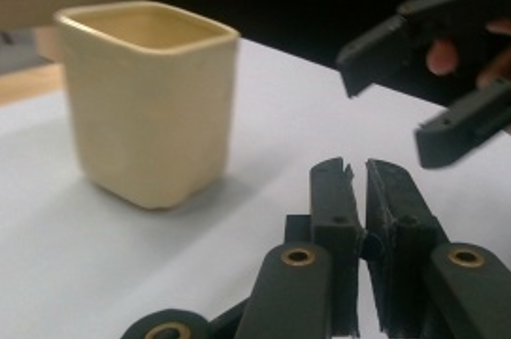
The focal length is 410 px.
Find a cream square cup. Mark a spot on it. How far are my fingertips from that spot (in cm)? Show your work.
Where the fingertips would meet: at (352, 213), depth ≈ 11.2 cm
Cream square cup: at (149, 55), depth ≈ 20.7 cm
Ahead = object depth - fingertip depth = 20.7 - 11.2 = 9.5 cm
Right of the fingertips ≈ -9.4 cm
Down from the fingertips ≈ -7.5 cm
Total distance = √(ahead² + right² + down²) = √(9.5² + (-9.4)² + (-7.5)²) = 15.3 cm
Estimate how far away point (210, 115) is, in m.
0.258
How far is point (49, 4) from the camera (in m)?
1.430
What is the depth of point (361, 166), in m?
0.368
